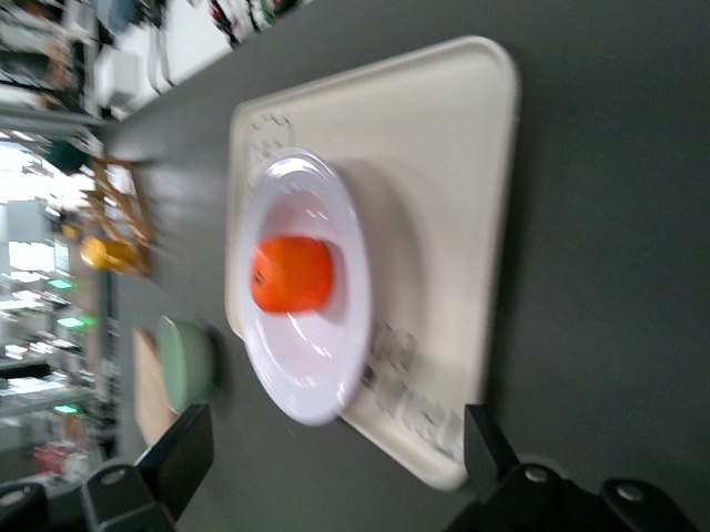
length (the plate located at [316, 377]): 22.9cm
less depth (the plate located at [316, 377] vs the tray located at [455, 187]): the tray
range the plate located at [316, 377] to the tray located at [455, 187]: 19.6cm
